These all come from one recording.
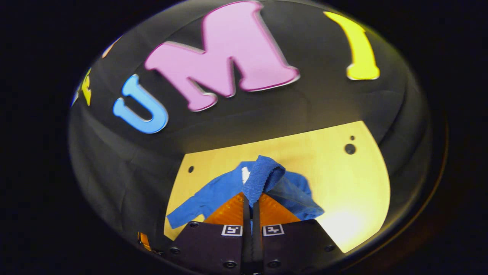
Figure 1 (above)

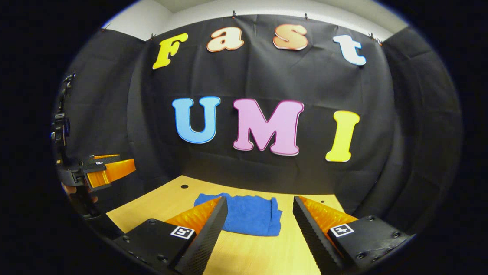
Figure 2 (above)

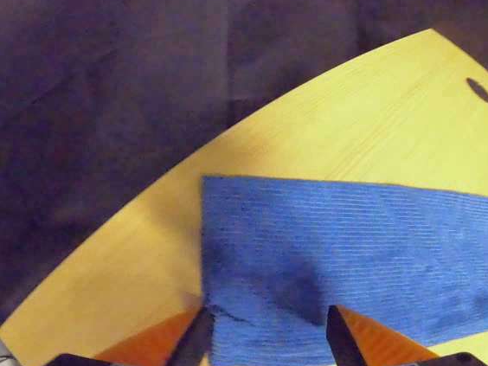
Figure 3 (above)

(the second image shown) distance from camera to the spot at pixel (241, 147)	774 millimeters.
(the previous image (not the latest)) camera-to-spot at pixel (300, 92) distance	626 millimeters.
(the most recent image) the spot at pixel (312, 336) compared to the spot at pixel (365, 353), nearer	The spot at pixel (365, 353).
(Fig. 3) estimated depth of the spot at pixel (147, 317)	173 millimeters.
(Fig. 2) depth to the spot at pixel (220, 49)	677 millimeters.
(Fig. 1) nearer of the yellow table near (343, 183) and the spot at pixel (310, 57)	The spot at pixel (310, 57).
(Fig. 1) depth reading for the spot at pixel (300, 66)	219 millimeters.
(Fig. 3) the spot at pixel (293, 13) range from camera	454 millimeters.
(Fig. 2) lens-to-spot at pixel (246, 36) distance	613 millimeters.
